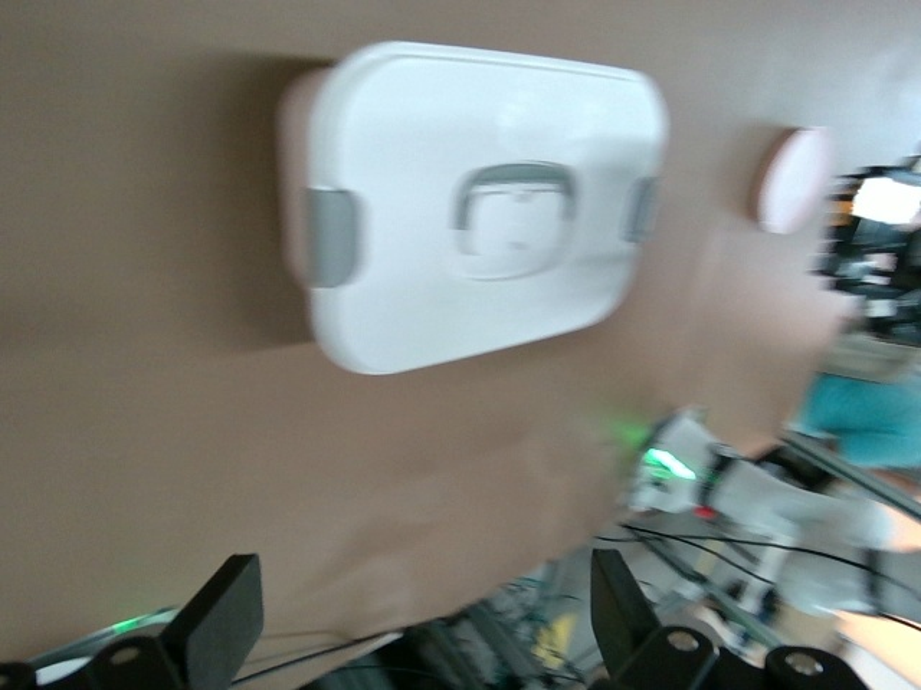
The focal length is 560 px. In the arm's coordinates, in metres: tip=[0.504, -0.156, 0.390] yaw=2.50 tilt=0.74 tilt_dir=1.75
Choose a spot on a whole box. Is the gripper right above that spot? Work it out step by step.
Whole box: pixel (475, 288)
Going straight down, the gripper lands at: (171, 212)
Error right in the picture ≈ 0.187 m
Error up in the picture ≈ -0.061 m
Picture right, in the arm's axes = (cos(yaw), sin(yaw)) = (cos(2.50), sin(2.50)) = (-0.801, 0.598)
Picture up, in the arm's axes = (-sin(yaw), cos(yaw)) = (-0.598, -0.801)
Move = error right × picture right + error up × picture up = 0.187 × (-0.801, 0.598) + (-0.061) × (-0.598, -0.801) = (-0.113, 0.161) m
Goal = tip + move = (0.504, -0.156) + (-0.113, 0.161) = (0.391, 0.005) m
Length of the move = √((-0.113)² + 0.161²) = 0.197 m
Lined up (within 0.02 m)? 0.197 ≥ 0.02, so no
